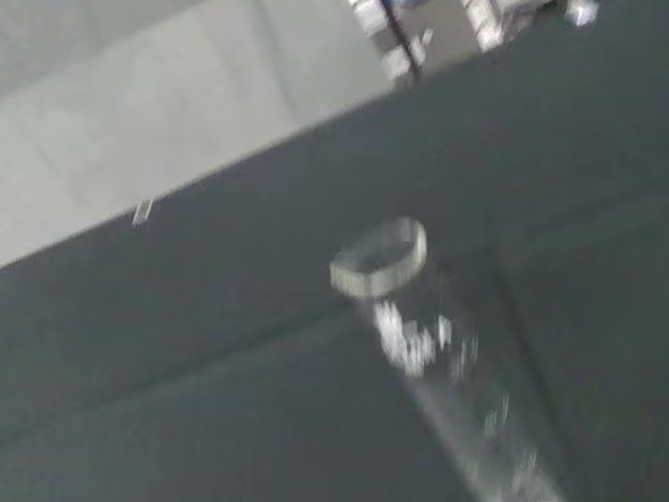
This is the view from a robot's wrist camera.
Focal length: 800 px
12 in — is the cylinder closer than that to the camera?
Yes.
